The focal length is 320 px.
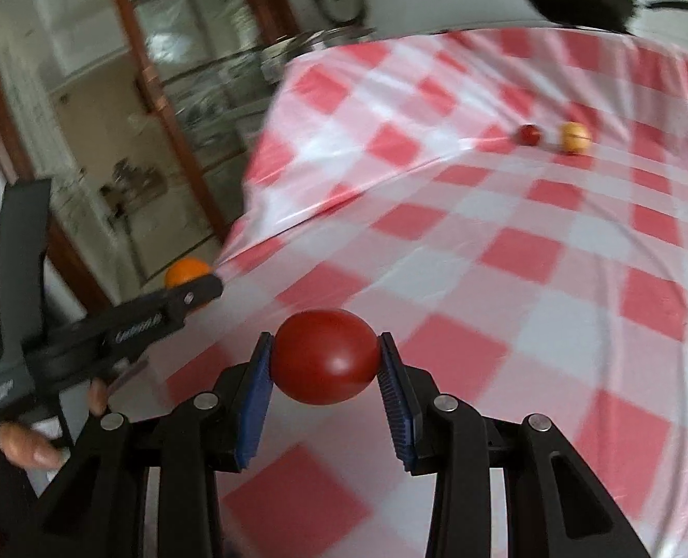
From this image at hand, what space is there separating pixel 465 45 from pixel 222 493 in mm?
615

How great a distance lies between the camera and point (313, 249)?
29.4cm

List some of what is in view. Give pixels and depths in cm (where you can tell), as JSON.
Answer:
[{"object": "red tomato", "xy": [324, 356], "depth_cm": 10.2}, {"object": "black pan", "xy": [583, 1]}, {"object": "orange", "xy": [186, 271], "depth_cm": 20.9}, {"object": "wood-framed glass door", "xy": [128, 91]}, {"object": "yellow fruit", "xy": [574, 136], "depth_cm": 29.7}, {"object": "small red fruit", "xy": [529, 134], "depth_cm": 35.2}]

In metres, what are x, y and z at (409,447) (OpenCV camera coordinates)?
(0.016, 0.041, 0.069)

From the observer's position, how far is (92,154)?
2.15 m

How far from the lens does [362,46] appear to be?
335mm

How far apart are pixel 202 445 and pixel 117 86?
344.1 cm

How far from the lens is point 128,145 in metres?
2.29

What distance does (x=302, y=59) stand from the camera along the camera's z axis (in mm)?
301

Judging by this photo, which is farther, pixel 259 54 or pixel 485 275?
pixel 259 54

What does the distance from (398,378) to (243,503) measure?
4.49 inches

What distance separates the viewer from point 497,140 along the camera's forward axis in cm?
38.1

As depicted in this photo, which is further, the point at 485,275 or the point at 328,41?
the point at 328,41

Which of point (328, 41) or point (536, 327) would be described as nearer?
point (536, 327)

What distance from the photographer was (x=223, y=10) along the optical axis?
1116 mm

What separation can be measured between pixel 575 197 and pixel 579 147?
0.12 meters

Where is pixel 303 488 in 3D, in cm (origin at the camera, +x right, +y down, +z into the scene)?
(-1.8, 10.2, 13.0)

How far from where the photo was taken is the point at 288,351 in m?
0.10
